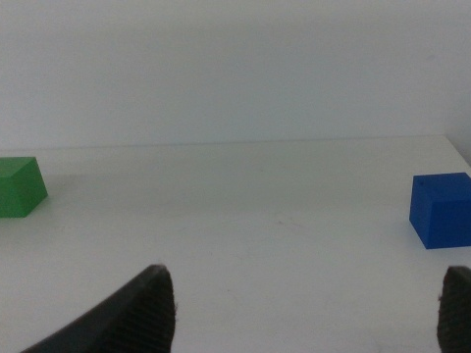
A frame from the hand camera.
<question>Euclidean distance, fingertips → the blue cube at 449,208? Tell me briefly.</question>
<answer>About 29.5 cm straight-line.</answer>
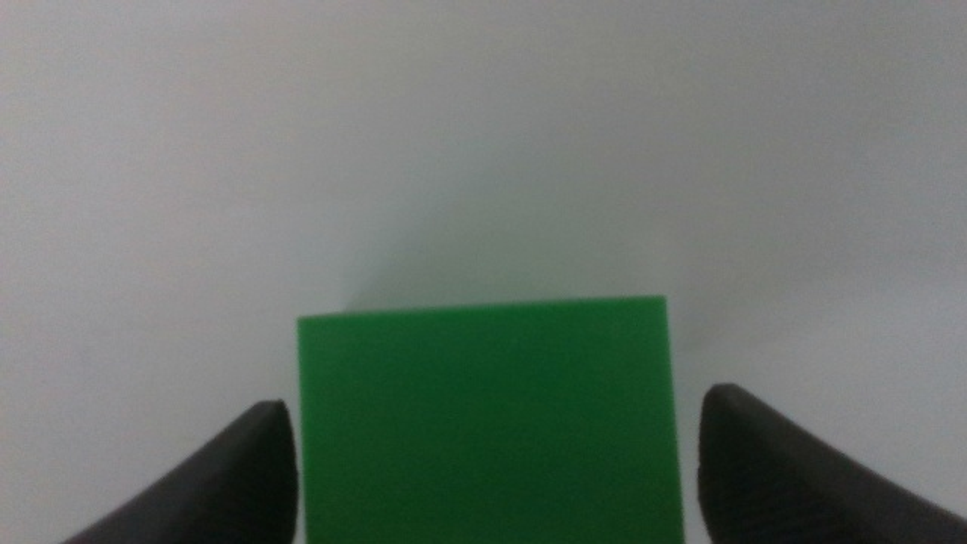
<question>Euclidean distance, fingertips → the green cube at 484,416? Tell me briefly.</question>
<answer>About 1.7 cm straight-line.</answer>
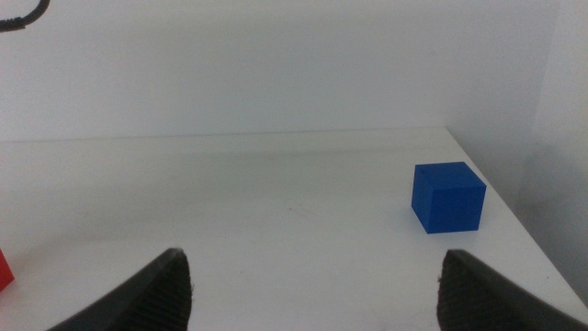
<question>Euclidean distance, fingertips → the blue cube at 447,197? Tell me briefly.</question>
<answer>About 29.4 cm straight-line.</answer>
